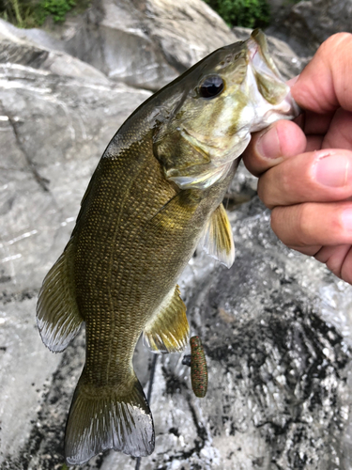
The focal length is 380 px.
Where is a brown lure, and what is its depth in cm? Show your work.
Location: (198, 368)
Edges: (195, 336), (201, 398)
Span in the image = sqrt((201 - 195)^2 + (398 - 336)^2) = 62 px
Real span ≈ 3.4 cm
Depth = focal length * real span / span in the image = 380 * 3.4 / 62 = 20.8 cm
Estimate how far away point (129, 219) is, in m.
0.16
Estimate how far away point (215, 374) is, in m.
0.26
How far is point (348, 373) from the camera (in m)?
0.23
